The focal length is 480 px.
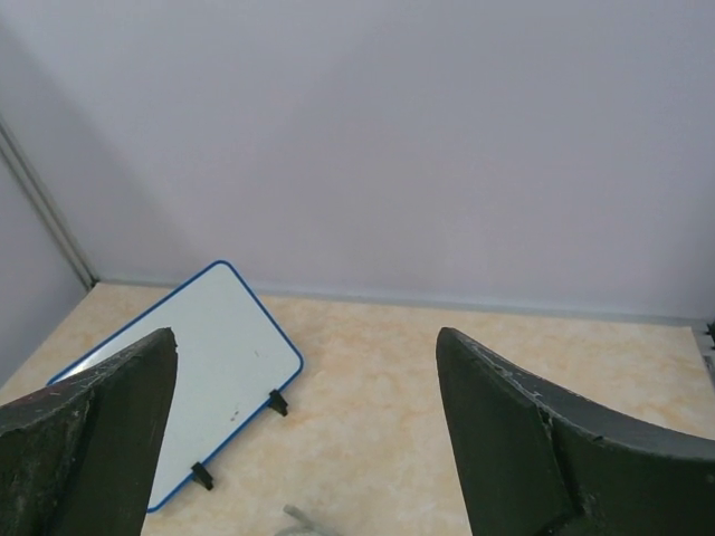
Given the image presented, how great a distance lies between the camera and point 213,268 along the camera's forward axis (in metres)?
0.69

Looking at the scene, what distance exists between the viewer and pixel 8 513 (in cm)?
6.2

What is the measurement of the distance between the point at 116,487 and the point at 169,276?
968mm

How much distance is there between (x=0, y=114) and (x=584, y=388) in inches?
41.93

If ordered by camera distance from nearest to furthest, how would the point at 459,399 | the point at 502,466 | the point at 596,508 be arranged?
the point at 596,508 < the point at 502,466 < the point at 459,399

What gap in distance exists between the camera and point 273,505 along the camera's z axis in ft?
1.97

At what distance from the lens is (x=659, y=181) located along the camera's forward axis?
2.136 ft

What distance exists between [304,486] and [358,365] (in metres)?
0.20

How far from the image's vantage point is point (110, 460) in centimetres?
9.5

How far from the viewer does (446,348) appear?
0.14 metres

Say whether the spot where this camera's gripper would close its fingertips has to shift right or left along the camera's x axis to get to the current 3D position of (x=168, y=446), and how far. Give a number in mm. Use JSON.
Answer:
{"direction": "left", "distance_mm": 232}

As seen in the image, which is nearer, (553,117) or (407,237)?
(553,117)

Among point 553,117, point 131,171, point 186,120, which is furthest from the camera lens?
point 131,171

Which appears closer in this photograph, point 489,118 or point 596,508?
point 596,508

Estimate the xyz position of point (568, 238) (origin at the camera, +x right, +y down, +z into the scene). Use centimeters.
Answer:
(30.8, -4.3, 73.3)

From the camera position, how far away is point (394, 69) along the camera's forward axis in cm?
63.0

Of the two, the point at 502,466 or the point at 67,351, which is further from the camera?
the point at 67,351

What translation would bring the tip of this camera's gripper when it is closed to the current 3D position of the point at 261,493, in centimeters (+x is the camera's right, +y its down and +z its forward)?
(-10.9, 27.1, 46.6)

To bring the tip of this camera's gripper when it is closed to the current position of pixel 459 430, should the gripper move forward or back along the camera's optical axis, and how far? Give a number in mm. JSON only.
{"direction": "back", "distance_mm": 22}

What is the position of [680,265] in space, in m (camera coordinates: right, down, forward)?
(0.460, -0.004, 0.721)

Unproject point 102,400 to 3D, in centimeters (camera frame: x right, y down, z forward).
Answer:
(-5.0, 2.6, 9.1)

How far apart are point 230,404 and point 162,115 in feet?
1.53

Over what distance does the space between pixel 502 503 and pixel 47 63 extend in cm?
90.8

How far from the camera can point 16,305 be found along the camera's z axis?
0.90 m

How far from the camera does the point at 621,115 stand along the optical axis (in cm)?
61.0

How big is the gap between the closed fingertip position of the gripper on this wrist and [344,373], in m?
0.62

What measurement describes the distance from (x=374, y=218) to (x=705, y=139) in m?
0.43
